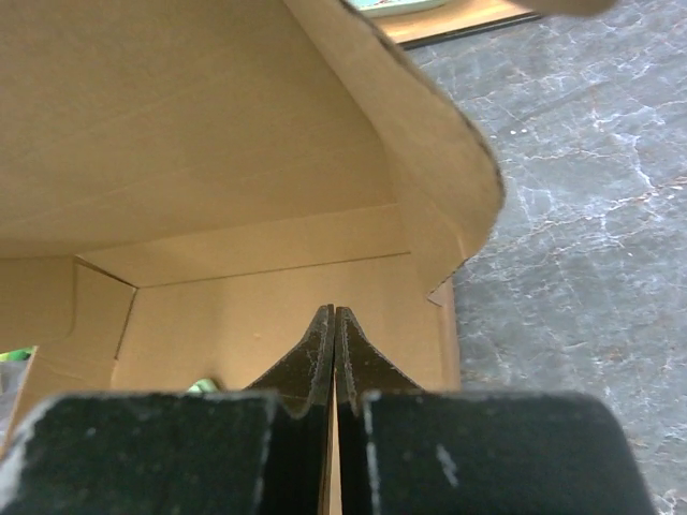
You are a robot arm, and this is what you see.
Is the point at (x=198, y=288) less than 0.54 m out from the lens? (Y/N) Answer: Y.
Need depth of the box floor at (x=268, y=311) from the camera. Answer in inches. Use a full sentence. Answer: The box floor at (x=268, y=311) is at a depth of 11.5 in.
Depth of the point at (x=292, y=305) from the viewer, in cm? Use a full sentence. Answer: The estimated depth of the point at (x=292, y=305) from the camera is 28.8 cm.
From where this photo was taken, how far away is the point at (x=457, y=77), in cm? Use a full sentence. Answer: The point at (x=457, y=77) appears at a camera distance of 33.0 cm.
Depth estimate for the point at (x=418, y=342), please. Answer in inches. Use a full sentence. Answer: The distance between the lens and the point at (x=418, y=342) is 9.8 in.
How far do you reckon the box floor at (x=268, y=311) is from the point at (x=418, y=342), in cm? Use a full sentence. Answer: The distance from the box floor at (x=268, y=311) to the point at (x=418, y=342) is 10.6 cm.
